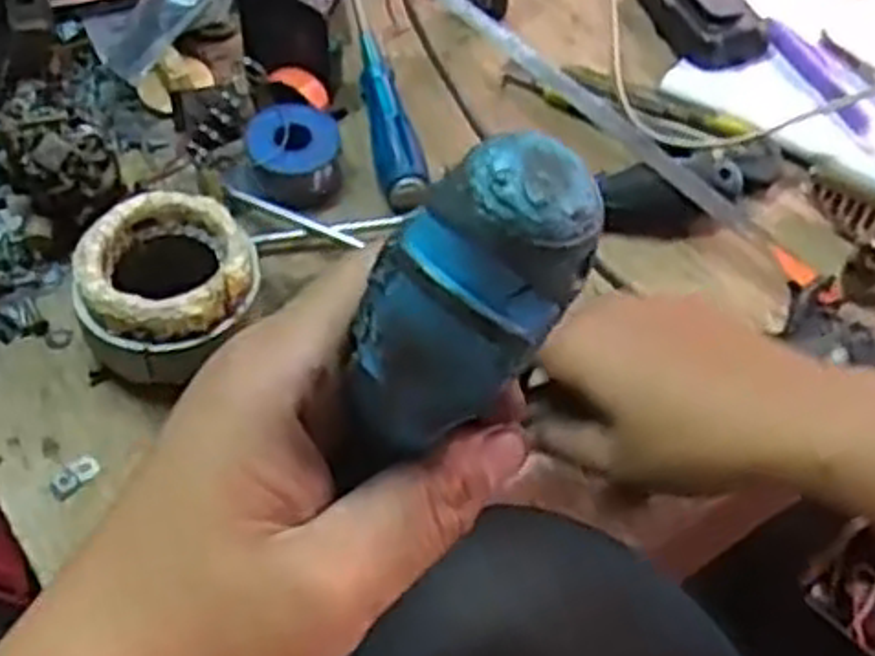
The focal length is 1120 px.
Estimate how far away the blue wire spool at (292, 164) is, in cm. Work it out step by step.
Opposite edges: (294, 103), (294, 210)
Physical size: about 6.1 cm
Apparent size = 210 - 103 = 107 px
Distance from the camera = focal length * physical size / apparent size = 1120 * 6.1 / 107 = 63.9 cm
